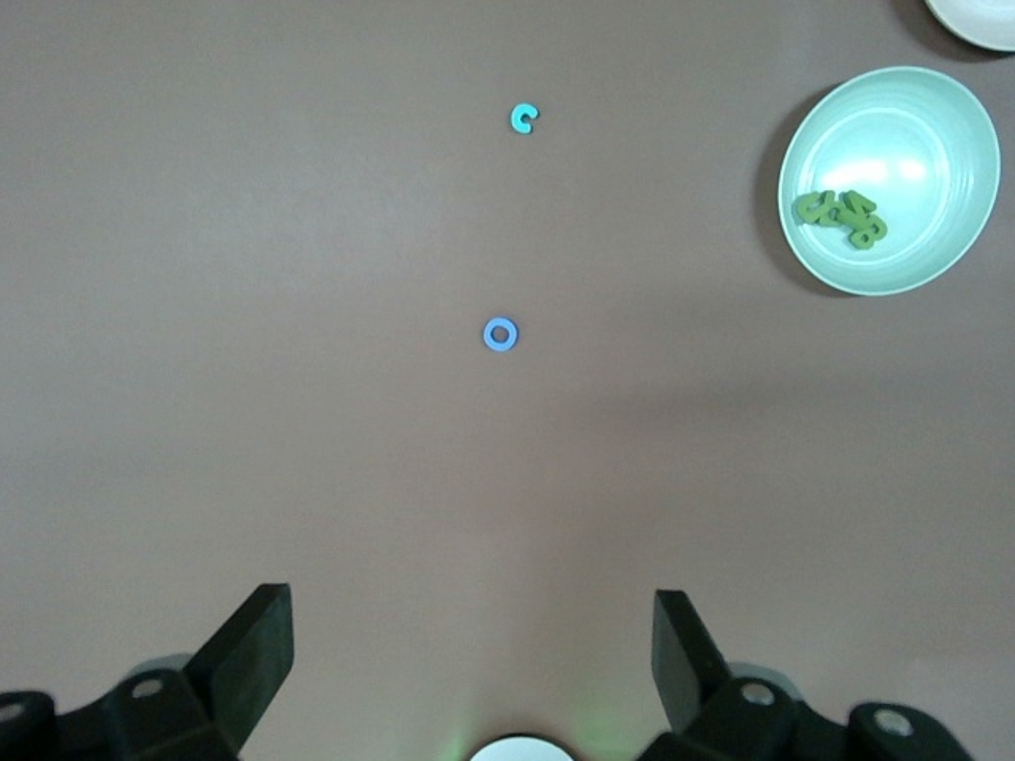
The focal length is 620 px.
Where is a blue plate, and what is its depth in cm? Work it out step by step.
Location: (900, 135)
Opposite edges: (889, 68), (889, 294)
Span in the image = 294 - 68 = 226 px
Real span: about 19.7 cm
Depth = focal length * real span / span in the image = 620 * 19.7 / 226 = 54.0 cm
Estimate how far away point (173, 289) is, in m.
0.610
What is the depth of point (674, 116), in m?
0.566
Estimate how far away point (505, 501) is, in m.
0.654
